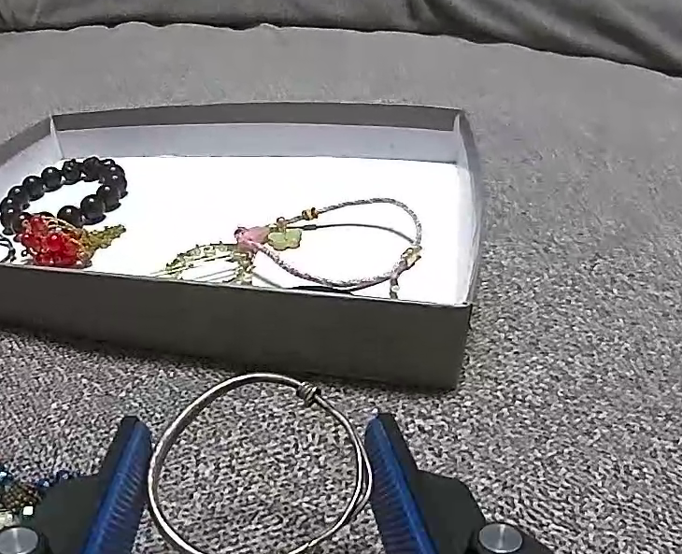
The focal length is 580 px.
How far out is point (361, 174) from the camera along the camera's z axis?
33.5 cm

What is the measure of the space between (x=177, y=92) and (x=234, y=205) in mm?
253

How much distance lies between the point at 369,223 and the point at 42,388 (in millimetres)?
172

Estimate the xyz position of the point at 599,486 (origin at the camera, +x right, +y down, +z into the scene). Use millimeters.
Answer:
(82, 63, 157)

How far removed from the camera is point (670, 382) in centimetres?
19.4

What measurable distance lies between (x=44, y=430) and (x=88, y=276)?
5.8 cm

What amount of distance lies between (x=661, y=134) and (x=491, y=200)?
221 millimetres

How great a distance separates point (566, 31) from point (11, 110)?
24.84 inches

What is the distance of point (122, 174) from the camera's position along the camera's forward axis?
12.93 inches

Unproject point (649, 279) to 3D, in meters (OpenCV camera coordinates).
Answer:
(0.149, 0.000, 0.249)

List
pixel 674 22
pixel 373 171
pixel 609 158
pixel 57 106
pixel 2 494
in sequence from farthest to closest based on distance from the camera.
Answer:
1. pixel 674 22
2. pixel 57 106
3. pixel 609 158
4. pixel 373 171
5. pixel 2 494

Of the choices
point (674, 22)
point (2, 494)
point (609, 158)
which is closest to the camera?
point (2, 494)

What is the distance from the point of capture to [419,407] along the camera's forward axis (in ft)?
0.621

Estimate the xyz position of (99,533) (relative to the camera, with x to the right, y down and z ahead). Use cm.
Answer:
(-3.7, 4.0, 7.8)

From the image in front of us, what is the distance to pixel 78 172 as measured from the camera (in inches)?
13.77

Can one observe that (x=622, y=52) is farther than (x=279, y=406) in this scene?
Yes

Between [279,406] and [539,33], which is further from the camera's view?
[539,33]

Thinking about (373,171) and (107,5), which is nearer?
(373,171)

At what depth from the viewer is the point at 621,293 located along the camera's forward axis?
24.1 centimetres

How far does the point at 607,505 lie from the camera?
0.151 metres

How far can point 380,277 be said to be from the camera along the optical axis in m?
0.248

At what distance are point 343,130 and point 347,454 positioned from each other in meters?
0.226

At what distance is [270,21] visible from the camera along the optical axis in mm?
735
